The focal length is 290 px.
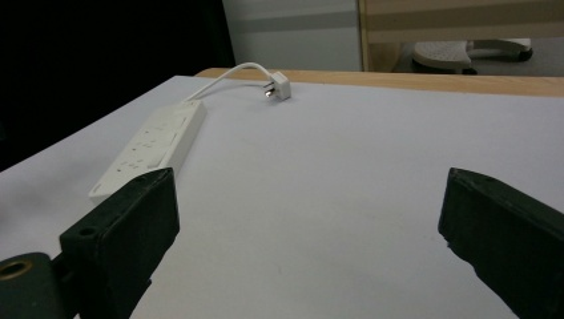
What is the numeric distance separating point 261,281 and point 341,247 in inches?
2.62

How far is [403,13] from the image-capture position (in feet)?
4.182

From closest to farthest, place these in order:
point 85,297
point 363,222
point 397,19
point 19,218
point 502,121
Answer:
1. point 85,297
2. point 363,222
3. point 502,121
4. point 19,218
5. point 397,19

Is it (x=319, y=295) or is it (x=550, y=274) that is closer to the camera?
(x=550, y=274)

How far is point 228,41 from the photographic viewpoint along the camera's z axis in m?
1.647

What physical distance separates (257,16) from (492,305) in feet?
5.667

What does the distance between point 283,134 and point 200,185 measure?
123 millimetres

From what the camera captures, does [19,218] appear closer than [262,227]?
No

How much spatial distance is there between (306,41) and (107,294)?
1652 millimetres

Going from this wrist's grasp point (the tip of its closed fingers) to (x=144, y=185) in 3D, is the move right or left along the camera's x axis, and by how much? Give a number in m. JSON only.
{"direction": "left", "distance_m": 0.046}

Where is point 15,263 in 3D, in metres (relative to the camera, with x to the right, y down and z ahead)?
(-0.053, 0.021, 0.057)

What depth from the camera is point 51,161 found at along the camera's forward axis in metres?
0.473

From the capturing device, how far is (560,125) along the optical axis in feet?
0.911

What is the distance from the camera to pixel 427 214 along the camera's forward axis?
0.231 metres

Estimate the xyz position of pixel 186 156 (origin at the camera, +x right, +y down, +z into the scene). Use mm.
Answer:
(-128, -4, 390)

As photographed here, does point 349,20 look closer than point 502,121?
No

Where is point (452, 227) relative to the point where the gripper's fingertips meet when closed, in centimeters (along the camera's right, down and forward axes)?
(4.3, 1.4, -2.6)

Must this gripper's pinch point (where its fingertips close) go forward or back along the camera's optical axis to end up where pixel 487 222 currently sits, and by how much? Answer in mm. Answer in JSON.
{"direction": "back", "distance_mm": 38}

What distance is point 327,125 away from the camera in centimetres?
37.2

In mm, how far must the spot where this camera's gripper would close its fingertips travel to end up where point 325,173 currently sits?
190

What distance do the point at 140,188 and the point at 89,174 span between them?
408 millimetres

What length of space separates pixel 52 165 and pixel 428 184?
21.21 inches

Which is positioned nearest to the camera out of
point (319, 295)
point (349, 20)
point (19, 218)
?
point (319, 295)

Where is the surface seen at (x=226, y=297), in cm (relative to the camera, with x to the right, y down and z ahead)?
(-4.1, 10.3, 21.5)

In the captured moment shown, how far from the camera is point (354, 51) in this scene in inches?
57.87

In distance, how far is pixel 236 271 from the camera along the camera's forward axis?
23.0cm

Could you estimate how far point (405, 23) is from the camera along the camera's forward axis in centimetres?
129.1
